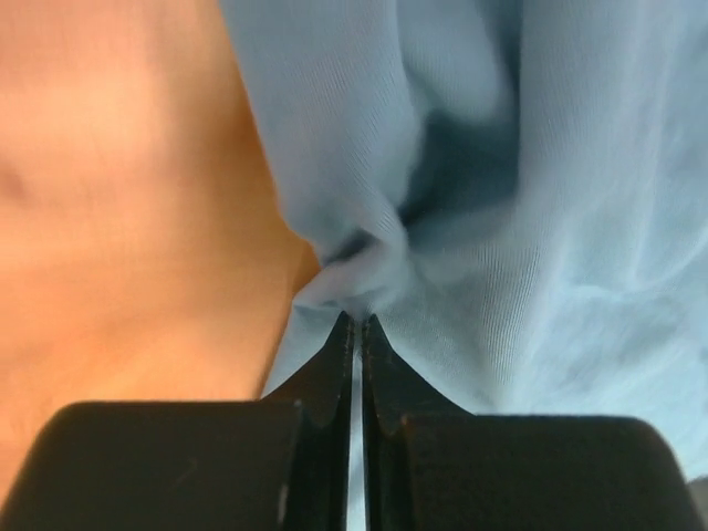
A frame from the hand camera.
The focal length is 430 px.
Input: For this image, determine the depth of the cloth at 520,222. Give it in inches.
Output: The depth is 5.3 inches.
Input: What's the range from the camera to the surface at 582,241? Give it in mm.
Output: The camera is 159 millimetres from the surface at 582,241.
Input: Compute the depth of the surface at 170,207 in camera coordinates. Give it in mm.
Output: It's about 121 millimetres away.
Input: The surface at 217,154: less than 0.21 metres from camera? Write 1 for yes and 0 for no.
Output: 1
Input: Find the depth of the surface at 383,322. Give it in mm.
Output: Around 159 millimetres.
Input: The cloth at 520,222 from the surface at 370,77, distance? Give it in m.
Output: Close to 0.063 metres.
